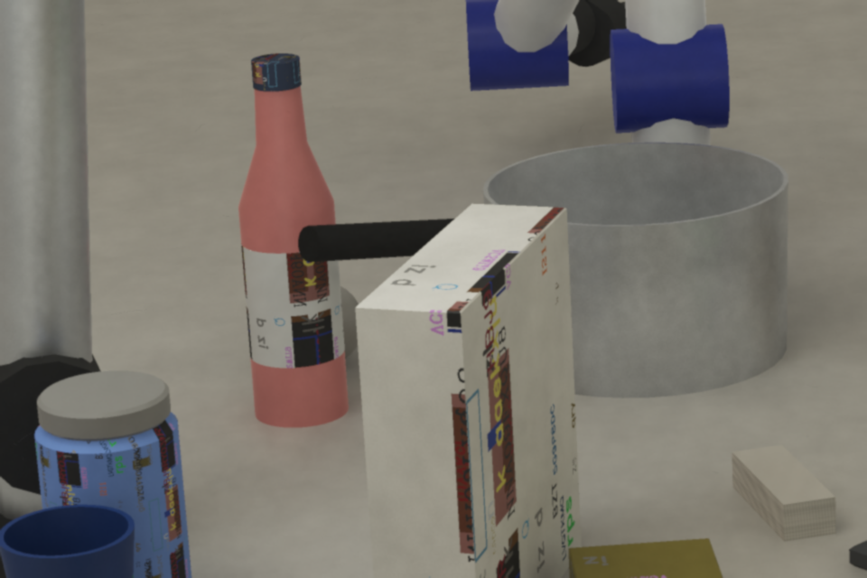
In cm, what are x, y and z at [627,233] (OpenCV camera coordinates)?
(12.1, -3.5, 174.0)

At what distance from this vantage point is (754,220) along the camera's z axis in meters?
1.767

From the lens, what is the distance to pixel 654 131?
1.975 m

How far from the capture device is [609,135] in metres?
2.394

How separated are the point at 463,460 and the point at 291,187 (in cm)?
40.5

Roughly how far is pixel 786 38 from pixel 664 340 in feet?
3.287

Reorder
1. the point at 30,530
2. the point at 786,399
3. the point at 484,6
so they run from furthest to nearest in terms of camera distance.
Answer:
1. the point at 484,6
2. the point at 786,399
3. the point at 30,530

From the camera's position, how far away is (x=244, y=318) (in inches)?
77.74

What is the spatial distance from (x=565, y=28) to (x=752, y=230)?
484mm

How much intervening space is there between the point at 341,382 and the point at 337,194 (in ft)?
1.694

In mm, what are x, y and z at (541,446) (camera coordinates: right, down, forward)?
(57, 83, 1466)

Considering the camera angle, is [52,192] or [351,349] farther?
[351,349]

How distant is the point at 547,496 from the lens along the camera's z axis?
1.482 metres

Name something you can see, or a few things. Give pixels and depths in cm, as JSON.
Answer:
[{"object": "pot", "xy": [644, 276], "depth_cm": 174.8}, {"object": "bottle", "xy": [277, 268], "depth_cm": 172.7}]

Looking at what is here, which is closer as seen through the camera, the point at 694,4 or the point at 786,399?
the point at 786,399

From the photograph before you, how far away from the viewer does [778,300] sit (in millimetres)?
1812

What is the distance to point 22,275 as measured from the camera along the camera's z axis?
149.8cm

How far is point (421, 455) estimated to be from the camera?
1.361m
